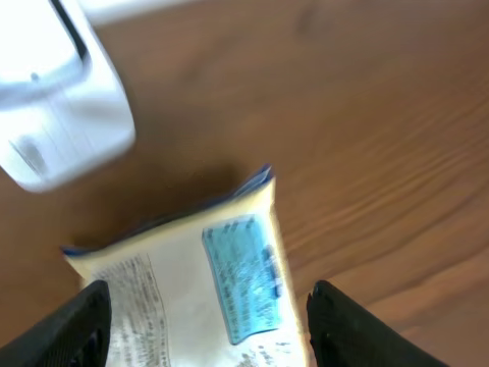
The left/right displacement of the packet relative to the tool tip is 0.4 cm to the left.
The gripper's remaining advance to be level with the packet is 5.7 cm.
